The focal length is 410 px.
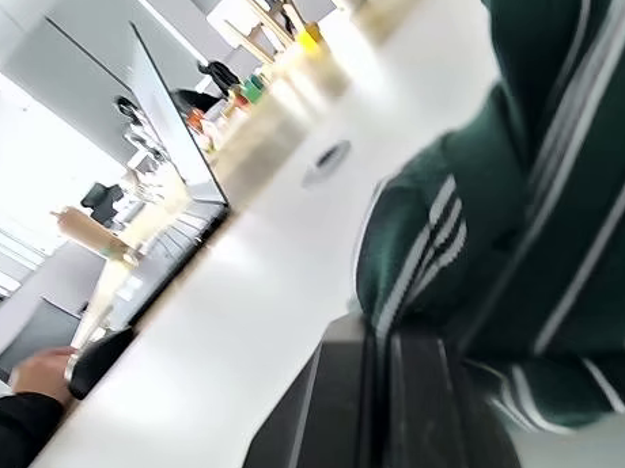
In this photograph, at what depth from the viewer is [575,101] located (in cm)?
9.4

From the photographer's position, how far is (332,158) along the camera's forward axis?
0.405 metres

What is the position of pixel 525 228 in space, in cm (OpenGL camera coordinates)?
(4.9, 0.1, -9.0)

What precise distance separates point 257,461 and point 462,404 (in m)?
0.031

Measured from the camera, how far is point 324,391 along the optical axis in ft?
0.212

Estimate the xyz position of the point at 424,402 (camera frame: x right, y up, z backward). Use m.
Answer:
(0.017, -0.026, -0.059)

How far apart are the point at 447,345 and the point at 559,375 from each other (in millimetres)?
40

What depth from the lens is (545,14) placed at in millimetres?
98

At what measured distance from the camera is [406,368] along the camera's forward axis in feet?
0.212

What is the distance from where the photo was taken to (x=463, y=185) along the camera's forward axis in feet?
0.290

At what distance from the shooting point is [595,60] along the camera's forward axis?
3.69 inches

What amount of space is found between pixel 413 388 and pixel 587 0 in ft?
0.321

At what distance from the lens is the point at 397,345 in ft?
0.231

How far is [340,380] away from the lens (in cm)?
6.6

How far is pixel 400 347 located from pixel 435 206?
0.032 m

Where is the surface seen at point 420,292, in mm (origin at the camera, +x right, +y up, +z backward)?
(22, -12, -83)
